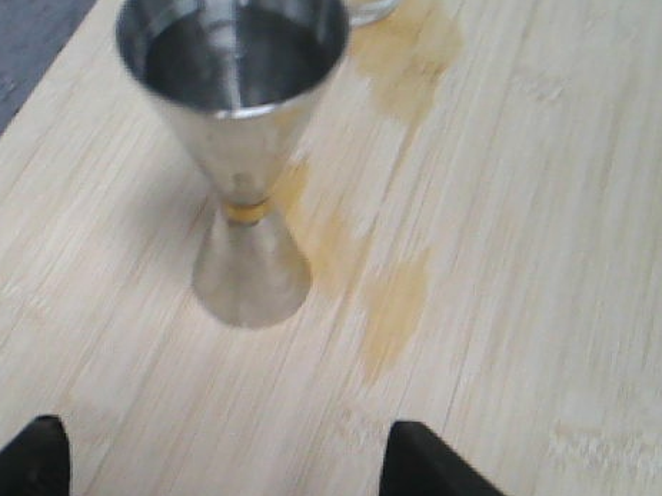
Do you know how far the fingertips are from the jigger? Reply in plain English.
=> The fingertips are 9.5 cm from the jigger.
